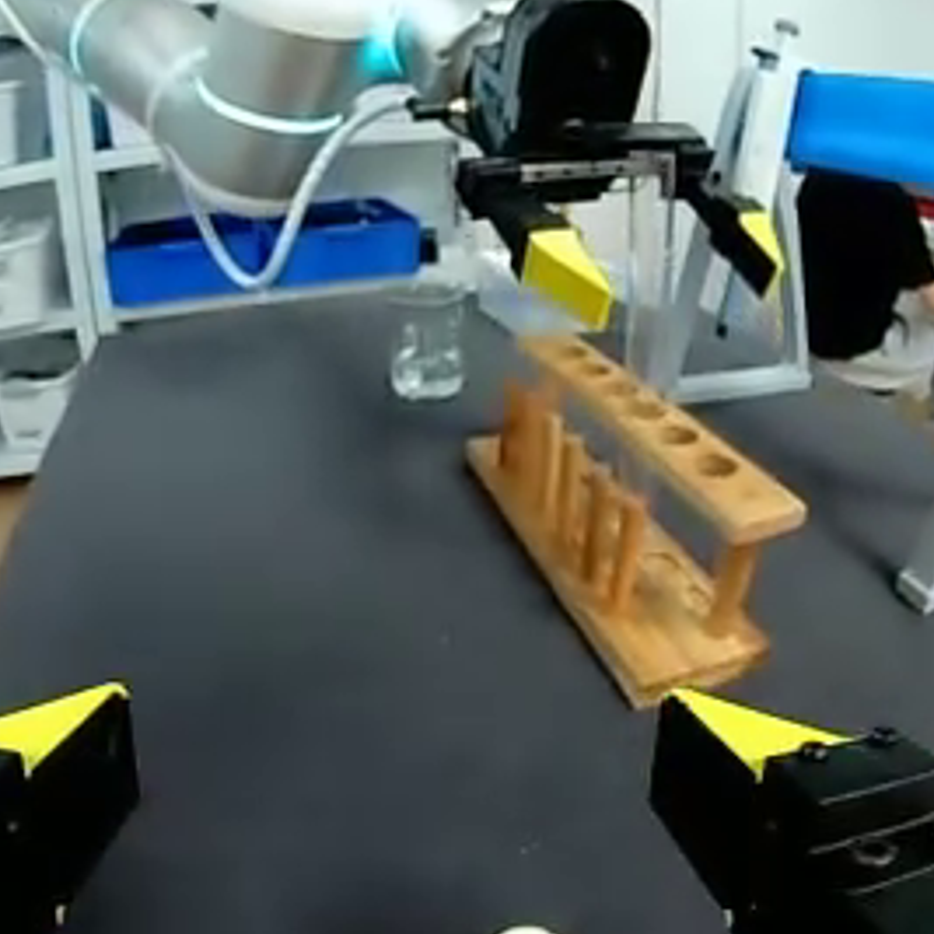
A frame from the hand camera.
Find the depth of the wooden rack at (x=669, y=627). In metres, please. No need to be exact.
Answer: 0.30 m
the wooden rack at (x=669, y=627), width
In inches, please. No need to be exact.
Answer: 4 in
